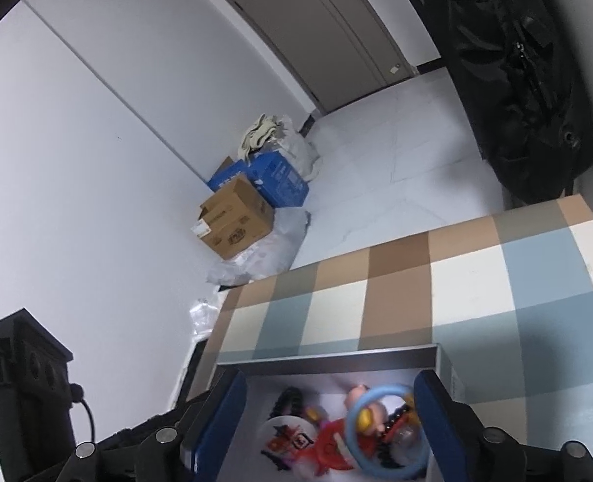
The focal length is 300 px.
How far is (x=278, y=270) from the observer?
43.46 inches

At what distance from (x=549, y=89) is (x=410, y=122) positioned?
1.332 m

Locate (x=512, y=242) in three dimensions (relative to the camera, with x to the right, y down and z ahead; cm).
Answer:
(16.8, -0.6, 19.6)

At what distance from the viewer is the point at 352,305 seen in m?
0.266

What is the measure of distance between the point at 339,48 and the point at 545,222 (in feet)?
7.648

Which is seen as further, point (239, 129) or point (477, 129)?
point (239, 129)

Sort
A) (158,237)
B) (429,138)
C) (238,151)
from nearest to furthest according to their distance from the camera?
(158,237) → (429,138) → (238,151)

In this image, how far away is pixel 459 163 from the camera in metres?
0.976

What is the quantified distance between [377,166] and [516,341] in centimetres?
124.9

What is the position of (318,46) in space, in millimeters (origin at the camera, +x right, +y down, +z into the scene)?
(116, -1533, 2010)

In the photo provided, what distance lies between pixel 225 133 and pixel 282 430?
1.646 metres

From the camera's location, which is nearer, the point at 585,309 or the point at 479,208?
the point at 585,309

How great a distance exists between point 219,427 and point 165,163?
1.352m

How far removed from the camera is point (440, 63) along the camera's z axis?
71.57 inches

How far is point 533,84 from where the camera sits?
22.6 cm

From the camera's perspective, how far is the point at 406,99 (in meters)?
1.711

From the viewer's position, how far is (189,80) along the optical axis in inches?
57.93

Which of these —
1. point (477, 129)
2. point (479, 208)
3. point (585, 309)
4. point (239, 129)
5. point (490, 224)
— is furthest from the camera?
point (239, 129)

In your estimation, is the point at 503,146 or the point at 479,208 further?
the point at 479,208

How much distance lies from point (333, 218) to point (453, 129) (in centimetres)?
67.8

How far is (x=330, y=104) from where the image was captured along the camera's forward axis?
92.72 inches

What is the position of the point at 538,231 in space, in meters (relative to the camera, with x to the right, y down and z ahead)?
(0.188, -0.017, 0.184)

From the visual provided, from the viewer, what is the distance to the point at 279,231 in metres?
1.183
